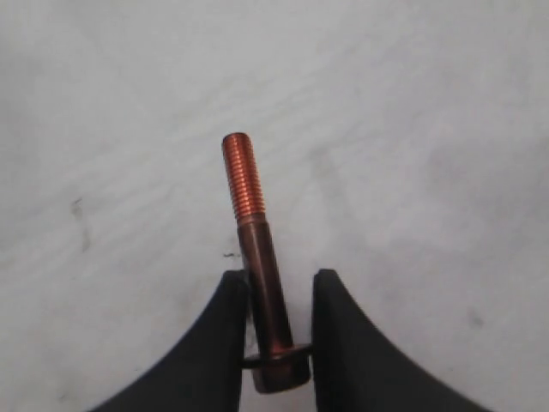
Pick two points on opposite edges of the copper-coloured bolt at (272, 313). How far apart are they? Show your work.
Real size: about 6.2 cm
Endpoints: (258, 177), (280, 390)
Size in the image = sqrt((280 - 258)^2 + (390 - 177)^2) = 214 px
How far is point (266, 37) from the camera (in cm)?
18.4
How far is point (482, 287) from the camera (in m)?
0.180
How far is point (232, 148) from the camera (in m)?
0.131
